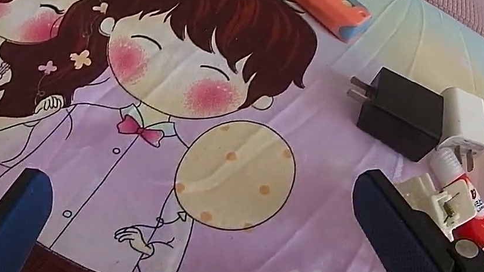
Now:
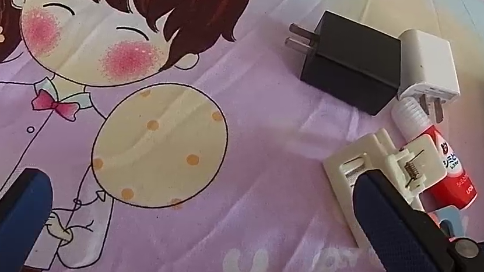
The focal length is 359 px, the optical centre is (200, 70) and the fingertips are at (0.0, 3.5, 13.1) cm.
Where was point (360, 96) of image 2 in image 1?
[406, 144]
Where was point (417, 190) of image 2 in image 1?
[451, 226]
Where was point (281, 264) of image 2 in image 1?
out of view
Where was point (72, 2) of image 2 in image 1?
[158, 36]
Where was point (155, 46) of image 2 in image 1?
[235, 86]
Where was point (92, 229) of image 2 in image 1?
[172, 246]
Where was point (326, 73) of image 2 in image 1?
[379, 121]
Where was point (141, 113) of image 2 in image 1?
[220, 145]
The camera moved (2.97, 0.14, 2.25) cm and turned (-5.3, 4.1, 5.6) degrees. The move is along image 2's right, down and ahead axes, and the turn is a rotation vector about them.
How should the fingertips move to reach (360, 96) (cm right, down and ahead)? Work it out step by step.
Same point in image 1: (406, 144)
Lens distortion: too large to triangulate
Depth by eye ≈ 18.3 cm
Right of the camera ≈ 8.8 cm
Down from the camera ≈ 1.4 cm
From the fingertips = (right, down, depth) − fingertips = (8.8, 1.4, 18.3) − (0.0, 3.5, 13.1) = (8.8, -2.1, 5.2) cm
Is that point where the fingertips would close? no
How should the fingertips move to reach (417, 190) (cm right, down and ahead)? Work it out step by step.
Same point in image 1: (451, 226)
Lens distortion: too large to triangulate
Depth by eye ≈ 12.6 cm
Right of the camera ≈ 9.3 cm
Down from the camera ≈ 5.1 cm
From the fingertips = (right, down, depth) − fingertips = (9.3, 5.1, 12.6) − (0.0, 3.5, 13.1) = (9.3, 1.6, -0.5) cm
Is that point where the fingertips would close? no
